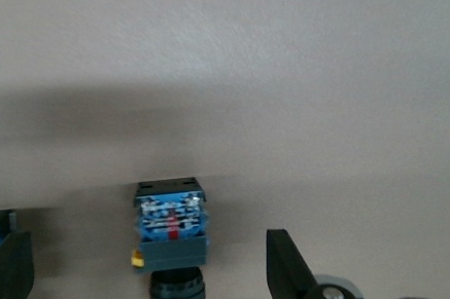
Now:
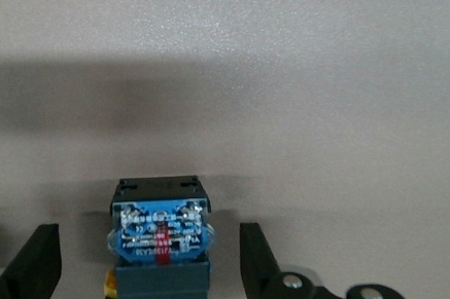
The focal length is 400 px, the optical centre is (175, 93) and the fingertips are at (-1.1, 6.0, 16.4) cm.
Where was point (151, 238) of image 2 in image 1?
[165, 220]
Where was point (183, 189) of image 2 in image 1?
[185, 186]
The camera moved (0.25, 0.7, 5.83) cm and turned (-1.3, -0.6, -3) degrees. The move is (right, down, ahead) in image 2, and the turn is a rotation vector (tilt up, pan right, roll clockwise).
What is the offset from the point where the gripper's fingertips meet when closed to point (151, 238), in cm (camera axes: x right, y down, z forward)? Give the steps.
Same point in image 1: (165, 220)
Lens distortion: small
Corrected for the turn = (165, 220) rotated by (1.3, 0.6, 3) degrees = (163, 209)
Shift in y = 209 - 238 = -29 px
Pixels from centre = 209 - 93 = 116 px
Depth = (focal length · move down - pixels from centre · move ahead) / shift = (400 · 0.7 - 116 · 5.83) / (-29) = (280 - 676.28) / (-29) = -396.28 / (-29) = 13.7 cm
Right of the camera = (x - centre x) · depth / focal length = (151 - 175) · 13.7 / 400 = -0.8 cm
Down from the camera = (y - centre y) · depth / focal length = (238 - 93) · 13.7 / 400 = 5.0 cm
Offset = (right, down, depth) - fingertips = (-0.8, 5.0, 13.7) - (-1.1, 6.0, 16.4) = (0.3, -1.0, -2.7) cm
Between the fingers? maybe
